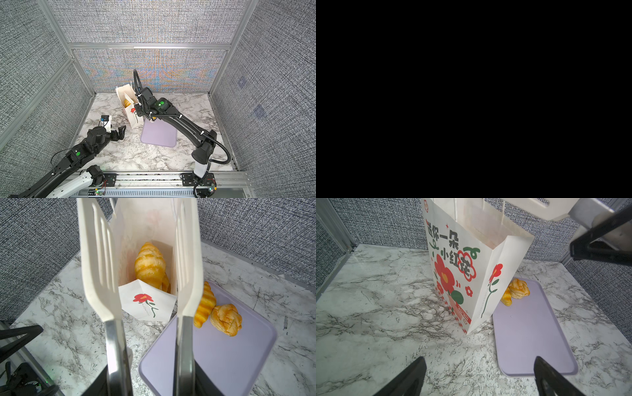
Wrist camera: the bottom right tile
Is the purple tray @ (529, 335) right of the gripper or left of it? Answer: That's right.
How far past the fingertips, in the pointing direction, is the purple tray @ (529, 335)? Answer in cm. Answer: Approx. 22.9 centimetres.
